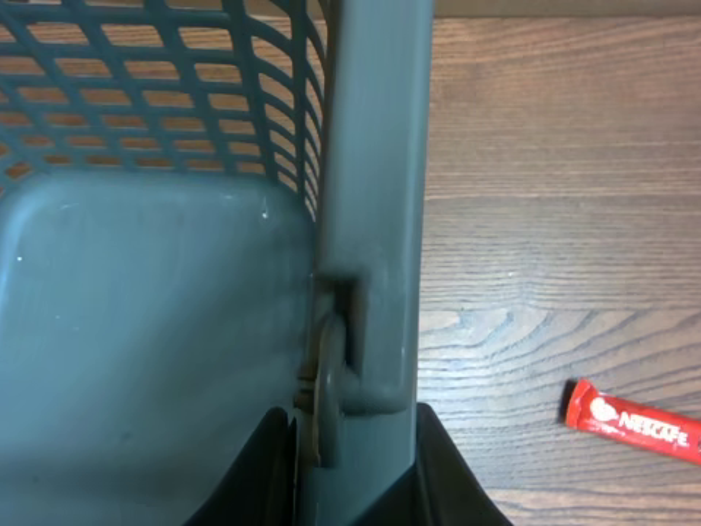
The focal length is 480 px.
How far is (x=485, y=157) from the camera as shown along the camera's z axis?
0.382 metres

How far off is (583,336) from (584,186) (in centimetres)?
11.8

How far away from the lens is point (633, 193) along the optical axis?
1.232 feet

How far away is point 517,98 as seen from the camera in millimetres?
395

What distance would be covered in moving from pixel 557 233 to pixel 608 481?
178 mm

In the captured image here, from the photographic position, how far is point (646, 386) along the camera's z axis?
34.1cm

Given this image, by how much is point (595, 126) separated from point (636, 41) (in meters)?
0.092

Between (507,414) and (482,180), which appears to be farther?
(482,180)

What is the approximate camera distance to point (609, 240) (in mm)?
367

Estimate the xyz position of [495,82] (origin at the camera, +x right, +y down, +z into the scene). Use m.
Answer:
(0.121, -0.151, 0.398)

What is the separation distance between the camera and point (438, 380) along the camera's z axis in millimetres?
341

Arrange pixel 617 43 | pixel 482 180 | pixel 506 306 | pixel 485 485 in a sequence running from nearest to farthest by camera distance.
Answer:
pixel 485 485 → pixel 506 306 → pixel 482 180 → pixel 617 43

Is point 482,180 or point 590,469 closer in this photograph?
point 590,469

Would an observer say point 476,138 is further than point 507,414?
Yes

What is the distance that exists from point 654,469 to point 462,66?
337 mm

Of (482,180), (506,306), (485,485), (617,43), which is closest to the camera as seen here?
(485,485)

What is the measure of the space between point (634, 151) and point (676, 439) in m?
0.217

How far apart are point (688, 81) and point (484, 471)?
1.174 feet

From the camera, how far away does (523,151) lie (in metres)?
0.383

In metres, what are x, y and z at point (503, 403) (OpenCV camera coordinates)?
(0.108, 0.100, 0.338)

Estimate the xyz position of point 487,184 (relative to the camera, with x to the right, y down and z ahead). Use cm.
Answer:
(10.7, -6.2, 37.7)

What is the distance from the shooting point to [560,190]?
1.233ft

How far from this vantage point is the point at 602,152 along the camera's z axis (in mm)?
384
